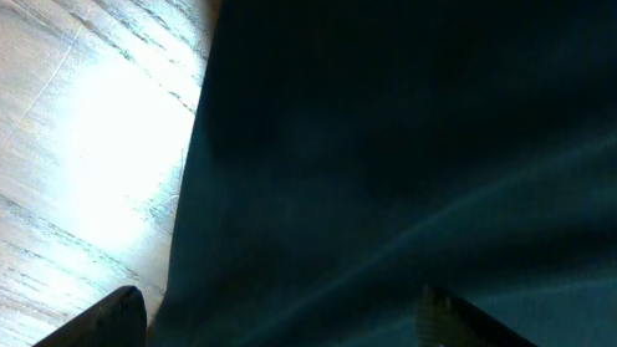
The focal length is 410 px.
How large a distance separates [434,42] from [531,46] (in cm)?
2.9

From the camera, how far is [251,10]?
4.38 inches

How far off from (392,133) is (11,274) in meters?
0.158

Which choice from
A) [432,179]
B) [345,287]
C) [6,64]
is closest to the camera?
[6,64]

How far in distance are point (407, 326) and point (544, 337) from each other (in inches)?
2.76

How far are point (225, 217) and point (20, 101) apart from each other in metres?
0.077

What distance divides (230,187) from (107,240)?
0.176ft

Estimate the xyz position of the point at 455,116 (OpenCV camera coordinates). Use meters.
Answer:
(0.048, -0.019, 0.135)

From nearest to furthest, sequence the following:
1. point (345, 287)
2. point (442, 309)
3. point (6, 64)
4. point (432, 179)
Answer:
point (442, 309) < point (6, 64) < point (432, 179) < point (345, 287)

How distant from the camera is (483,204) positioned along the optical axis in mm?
155

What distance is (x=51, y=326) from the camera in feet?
0.562

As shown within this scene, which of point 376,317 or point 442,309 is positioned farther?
point 376,317

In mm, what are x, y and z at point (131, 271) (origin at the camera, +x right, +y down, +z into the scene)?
(-72, 40, 159)

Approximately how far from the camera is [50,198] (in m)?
0.138

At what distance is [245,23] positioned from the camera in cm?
11.3

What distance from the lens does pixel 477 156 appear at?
143 mm

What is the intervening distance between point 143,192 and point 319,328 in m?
0.100

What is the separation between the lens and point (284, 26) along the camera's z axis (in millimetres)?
115

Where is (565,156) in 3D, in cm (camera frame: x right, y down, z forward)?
(8.9, -0.6, 14.5)

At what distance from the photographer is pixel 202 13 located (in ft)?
0.367

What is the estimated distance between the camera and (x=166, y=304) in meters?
0.170

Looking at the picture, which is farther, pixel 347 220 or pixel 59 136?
pixel 347 220

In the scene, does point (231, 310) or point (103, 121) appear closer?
point (103, 121)
